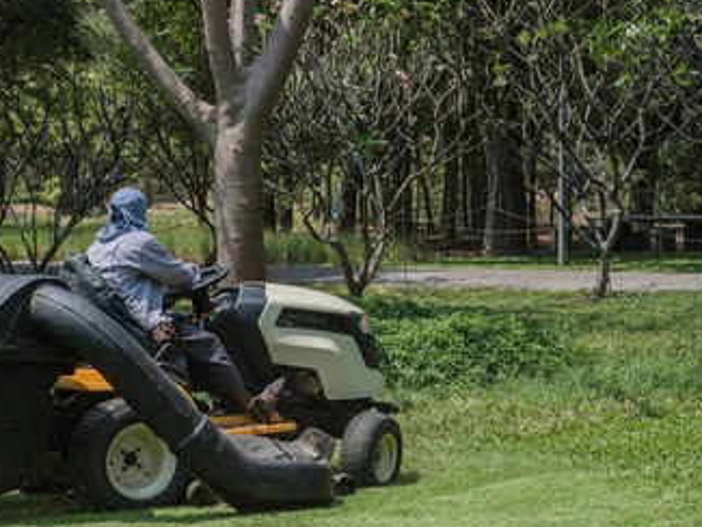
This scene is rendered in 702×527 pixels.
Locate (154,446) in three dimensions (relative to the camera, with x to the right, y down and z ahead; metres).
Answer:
(-1.00, 0.93, 9.19)

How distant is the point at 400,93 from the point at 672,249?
21.8 metres

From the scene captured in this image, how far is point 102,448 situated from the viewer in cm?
890

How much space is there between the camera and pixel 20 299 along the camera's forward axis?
8498mm

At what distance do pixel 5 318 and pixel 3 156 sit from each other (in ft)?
73.9

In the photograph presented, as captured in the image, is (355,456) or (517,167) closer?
(355,456)

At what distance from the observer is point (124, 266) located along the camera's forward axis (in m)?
9.17

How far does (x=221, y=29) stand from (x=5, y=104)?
14971mm

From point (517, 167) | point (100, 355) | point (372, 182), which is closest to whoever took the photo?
point (100, 355)

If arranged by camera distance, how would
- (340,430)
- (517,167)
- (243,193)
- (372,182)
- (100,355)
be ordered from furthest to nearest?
(517,167) > (372,182) > (243,193) > (340,430) > (100,355)

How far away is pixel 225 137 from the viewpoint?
16.8m

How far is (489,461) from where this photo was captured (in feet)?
36.3

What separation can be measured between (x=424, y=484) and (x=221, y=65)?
7.38m

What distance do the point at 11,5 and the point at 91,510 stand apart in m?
26.2

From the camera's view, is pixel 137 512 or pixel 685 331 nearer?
pixel 137 512

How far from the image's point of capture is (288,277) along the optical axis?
107 feet

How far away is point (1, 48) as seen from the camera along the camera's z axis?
3442cm

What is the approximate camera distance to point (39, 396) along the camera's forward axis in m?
8.67

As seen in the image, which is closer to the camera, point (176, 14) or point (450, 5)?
point (450, 5)

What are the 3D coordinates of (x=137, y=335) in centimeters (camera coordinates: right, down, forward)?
(-108, 36, 911)

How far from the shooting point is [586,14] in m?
34.1

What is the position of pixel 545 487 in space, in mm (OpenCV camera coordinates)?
(1076, 1238, 9937)

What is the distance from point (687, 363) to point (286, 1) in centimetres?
496
